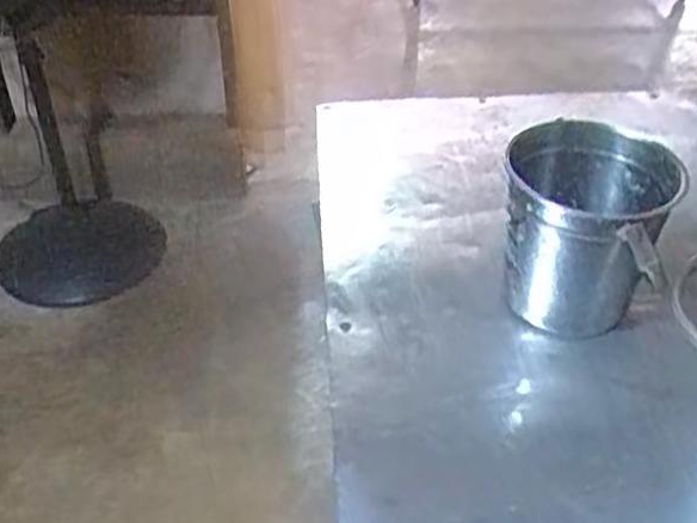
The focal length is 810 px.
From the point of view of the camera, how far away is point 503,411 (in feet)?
2.064

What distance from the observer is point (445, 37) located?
8.709ft

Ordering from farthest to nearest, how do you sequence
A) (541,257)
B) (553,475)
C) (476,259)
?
(476,259)
(541,257)
(553,475)

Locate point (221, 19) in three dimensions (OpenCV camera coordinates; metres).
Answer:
(-0.277, -0.527, 1.762)

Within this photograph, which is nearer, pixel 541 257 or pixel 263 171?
pixel 541 257

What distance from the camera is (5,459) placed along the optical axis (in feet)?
4.999

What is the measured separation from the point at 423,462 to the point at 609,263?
0.217m

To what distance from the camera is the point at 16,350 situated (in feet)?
5.714

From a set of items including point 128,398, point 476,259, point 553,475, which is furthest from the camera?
point 128,398

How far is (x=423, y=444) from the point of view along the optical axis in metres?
0.598

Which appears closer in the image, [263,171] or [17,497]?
[17,497]

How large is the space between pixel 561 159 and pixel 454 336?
170 mm

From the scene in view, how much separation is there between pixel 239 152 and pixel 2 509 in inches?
40.16

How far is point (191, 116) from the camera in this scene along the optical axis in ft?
6.679

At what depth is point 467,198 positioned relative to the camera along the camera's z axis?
822 mm

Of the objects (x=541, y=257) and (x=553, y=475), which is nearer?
(x=553, y=475)

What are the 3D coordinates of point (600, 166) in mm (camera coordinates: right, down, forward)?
(204, -77, 662)

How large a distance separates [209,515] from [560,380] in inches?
37.57

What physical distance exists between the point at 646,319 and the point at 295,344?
1124mm

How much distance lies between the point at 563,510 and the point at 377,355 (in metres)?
0.188

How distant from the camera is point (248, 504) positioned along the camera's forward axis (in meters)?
1.443

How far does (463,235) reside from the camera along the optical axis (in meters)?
0.778

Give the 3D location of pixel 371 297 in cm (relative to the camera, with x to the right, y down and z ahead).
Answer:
(2.0, 3.2, 70.5)
